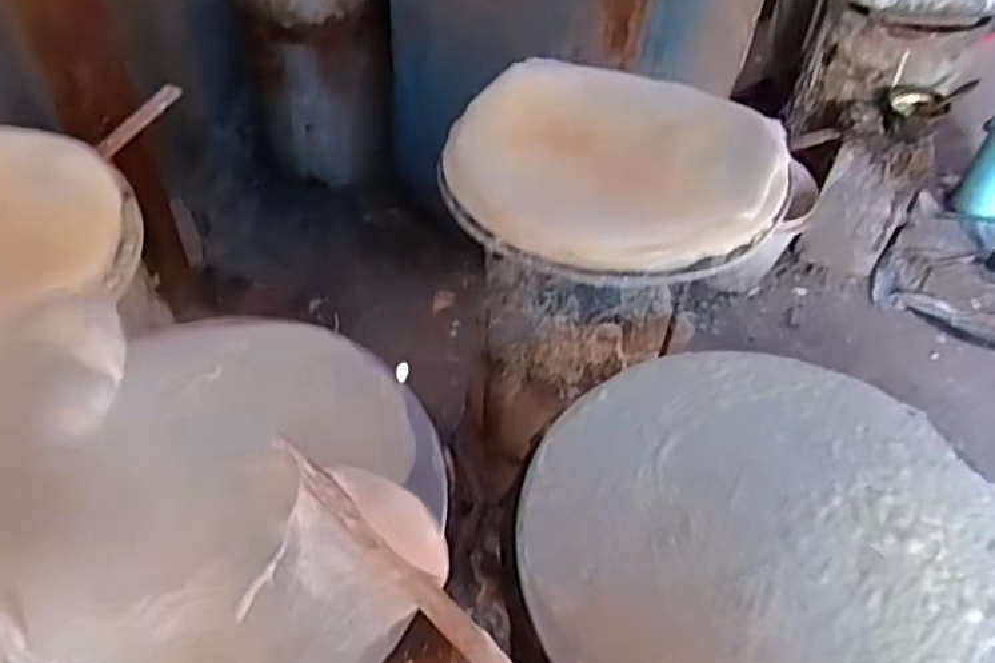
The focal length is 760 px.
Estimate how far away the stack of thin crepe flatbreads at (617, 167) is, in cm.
82.7
